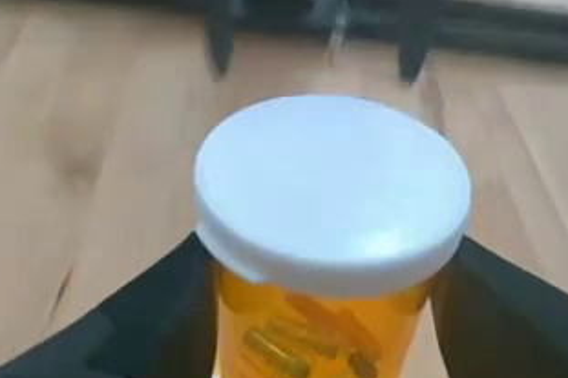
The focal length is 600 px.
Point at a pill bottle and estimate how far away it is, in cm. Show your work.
Location: (329, 179)
Opposite edges: (217, 285), (436, 274)
Size in pixels = √((436 − 217)² + (285 − 274)²) = 219 px
Actual size ≈ 3.5 cm
Distance from the camera = focal length × actual size ÷ size in pixels = 600 × 3.5 ÷ 219 = 9.6 cm
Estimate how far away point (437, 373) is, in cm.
32.2
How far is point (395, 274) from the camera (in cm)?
8.6
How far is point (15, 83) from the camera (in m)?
0.435
